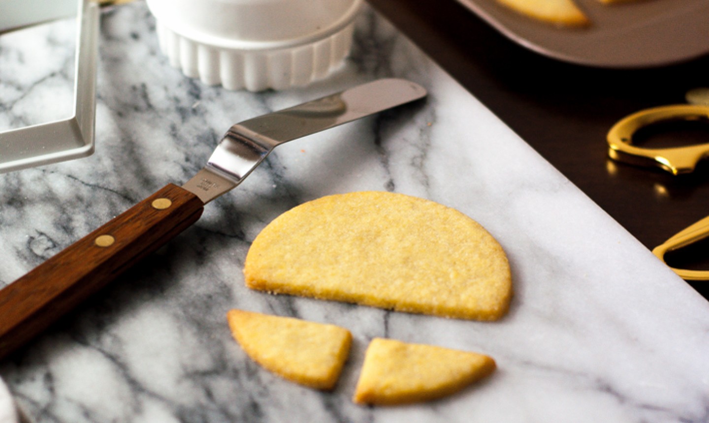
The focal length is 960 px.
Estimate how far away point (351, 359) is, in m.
0.365
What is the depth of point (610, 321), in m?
0.382
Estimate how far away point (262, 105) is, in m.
0.490
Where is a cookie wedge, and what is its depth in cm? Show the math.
Location: (416, 372)
Edge pixels: (359, 377), (494, 365)
Apparent size = √((494 − 359)² + (377 − 365)²) = 136 px
Physical size ≈ 5.0 cm
Distance = focal length × physical size ÷ apparent size = 960 × 5.0 ÷ 136 = 35.3 cm
